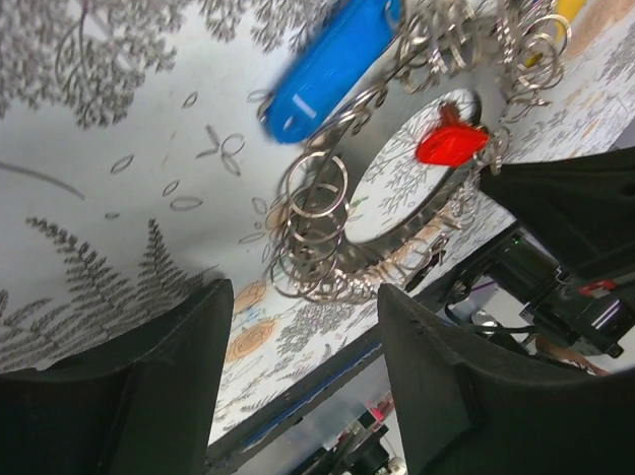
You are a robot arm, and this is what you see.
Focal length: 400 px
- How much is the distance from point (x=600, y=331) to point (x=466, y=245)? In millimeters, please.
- approx 164 mm
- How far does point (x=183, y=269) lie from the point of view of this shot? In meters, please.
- I'd say 0.128 m.
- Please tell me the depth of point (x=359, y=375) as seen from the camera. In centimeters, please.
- Close to 45.9 cm.
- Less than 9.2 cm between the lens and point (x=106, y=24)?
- Yes.
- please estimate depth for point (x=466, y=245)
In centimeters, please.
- 37.9 cm from the camera.
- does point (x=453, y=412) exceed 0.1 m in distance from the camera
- No.
